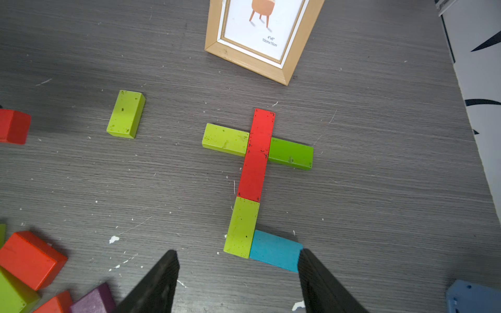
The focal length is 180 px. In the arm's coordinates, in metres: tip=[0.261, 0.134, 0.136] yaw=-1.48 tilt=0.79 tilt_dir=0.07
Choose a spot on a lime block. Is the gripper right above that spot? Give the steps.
Lime block: at (241, 227)
Where the gripper would land: (239, 239)
Offset right in the picture ~ 0.002 m
Offset up in the picture ~ 0.011 m
Picture right, in the arm's axes = (cos(yaw), sin(yaw)) = (cos(-1.48), sin(-1.48)) = (0.091, -0.996)
Picture up, in the arm's axes = (-sin(yaw), cos(yaw)) = (0.996, 0.091)
Move = offset right * picture right + offset up * picture up = 0.002 * (0.091, -0.996) + 0.011 * (0.996, 0.091) = (0.011, -0.001) m
Goal = tip + move = (0.261, 0.134) + (0.011, -0.001) = (0.272, 0.133) m
Distance to move = sqrt(0.011**2 + (-0.001)**2) = 0.011 m
Lined up (within 0.02 m)? 0.011 < 0.02, so yes
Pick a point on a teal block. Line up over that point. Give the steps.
Teal block: at (275, 250)
Where the gripper would land: (239, 239)
Offset right in the picture ~ 0.041 m
Offset up in the picture ~ -0.011 m
Picture right, in the arm's axes = (cos(yaw), sin(yaw)) = (cos(-1.48), sin(-1.48)) = (0.091, -0.996)
Picture up, in the arm's axes = (-sin(yaw), cos(yaw)) = (0.996, 0.091)
Move = offset right * picture right + offset up * picture up = 0.041 * (0.091, -0.996) + (-0.011) * (0.996, 0.091) = (-0.007, -0.042) m
Goal = tip + move = (0.261, 0.134) + (-0.007, -0.042) = (0.254, 0.092) m
Distance to move = sqrt((-0.007)**2 + (-0.042)**2) = 0.043 m
Lined up already (within 0.02 m)? 0.043 >= 0.02, so no
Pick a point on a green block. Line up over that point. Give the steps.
Green block: at (291, 154)
Where the gripper would land: (239, 239)
Offset right in the picture ~ 0.066 m
Offset up in the picture ~ 0.095 m
Picture right, in the arm's axes = (cos(yaw), sin(yaw)) = (cos(-1.48), sin(-1.48)) = (0.091, -0.996)
Picture up, in the arm's axes = (-sin(yaw), cos(yaw)) = (0.996, 0.091)
Move = offset right * picture right + offset up * picture up = 0.066 * (0.091, -0.996) + 0.095 * (0.996, 0.091) = (0.101, -0.057) m
Goal = tip + move = (0.261, 0.134) + (0.101, -0.057) = (0.362, 0.077) m
Distance to move = sqrt(0.101**2 + (-0.057)**2) = 0.116 m
Lined up already (within 0.02 m)? 0.116 >= 0.02, so no
